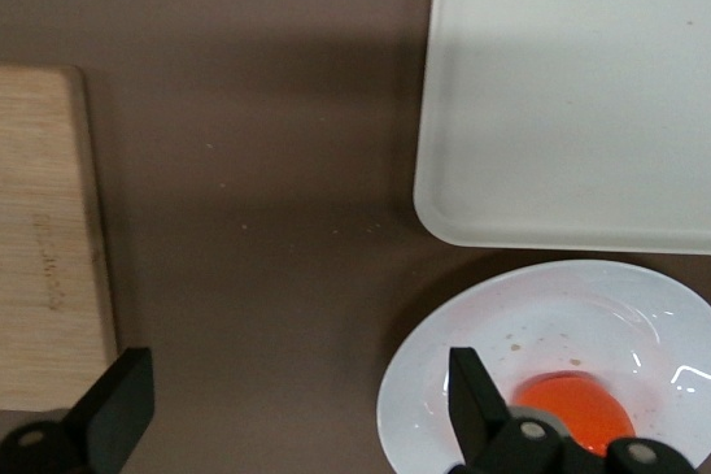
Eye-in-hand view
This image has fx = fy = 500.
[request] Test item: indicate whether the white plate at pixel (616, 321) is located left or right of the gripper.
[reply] Looks like right.
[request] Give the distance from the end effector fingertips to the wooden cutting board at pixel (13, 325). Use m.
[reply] Around 0.252 m to the wooden cutting board at pixel (13, 325).
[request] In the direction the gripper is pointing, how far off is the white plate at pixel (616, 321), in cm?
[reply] It's 15.5 cm.
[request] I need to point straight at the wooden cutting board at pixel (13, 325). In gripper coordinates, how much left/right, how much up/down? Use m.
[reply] The sideways and vertical offset from the gripper's axis to the wooden cutting board at pixel (13, 325) is 0.195 m to the left and 0.052 m down.
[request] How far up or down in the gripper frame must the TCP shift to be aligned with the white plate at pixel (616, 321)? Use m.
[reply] The up/down offset of the white plate at pixel (616, 321) from the tool axis, in the gripper's own frame, is 0.051 m down.
